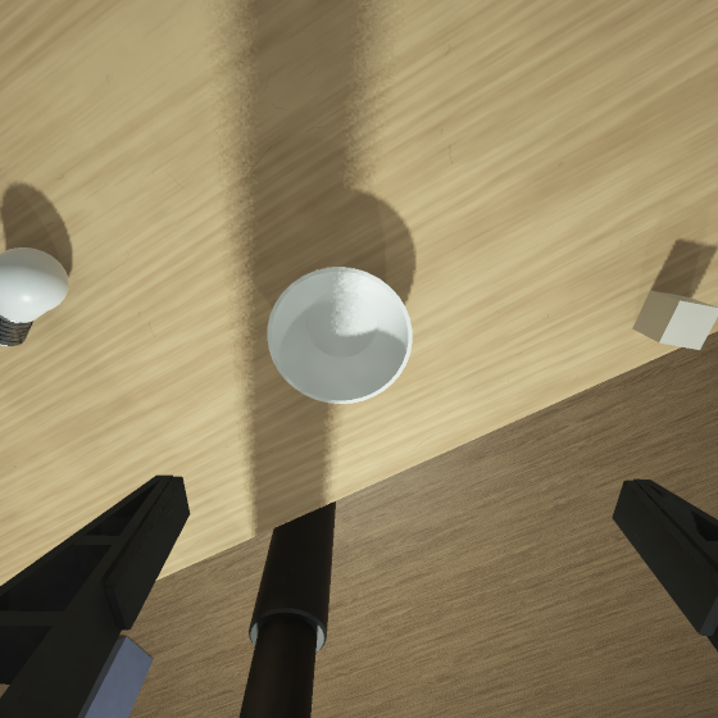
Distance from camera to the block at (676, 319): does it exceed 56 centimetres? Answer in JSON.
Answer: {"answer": false}
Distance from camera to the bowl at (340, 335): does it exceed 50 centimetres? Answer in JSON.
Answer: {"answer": false}
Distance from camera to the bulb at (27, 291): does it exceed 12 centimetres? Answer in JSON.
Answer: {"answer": true}
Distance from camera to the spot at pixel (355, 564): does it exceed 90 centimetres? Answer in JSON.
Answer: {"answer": true}
